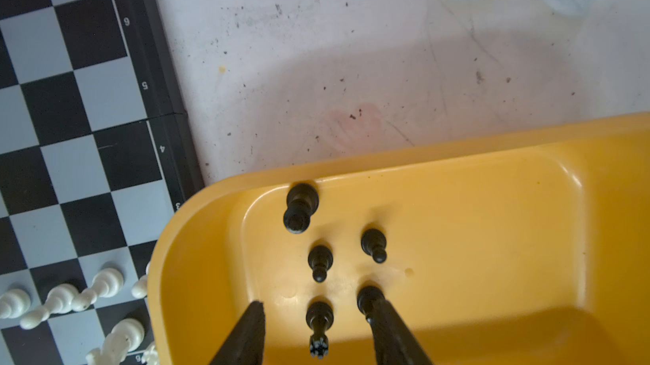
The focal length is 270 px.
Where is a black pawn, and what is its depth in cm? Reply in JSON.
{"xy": [372, 239], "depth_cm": 16.1}
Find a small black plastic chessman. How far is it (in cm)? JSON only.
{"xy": [320, 317], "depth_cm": 16.6}
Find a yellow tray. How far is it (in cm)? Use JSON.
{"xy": [542, 277], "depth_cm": 17.0}
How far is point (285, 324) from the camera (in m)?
0.177
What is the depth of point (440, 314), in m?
0.175
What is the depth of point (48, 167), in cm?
15.3
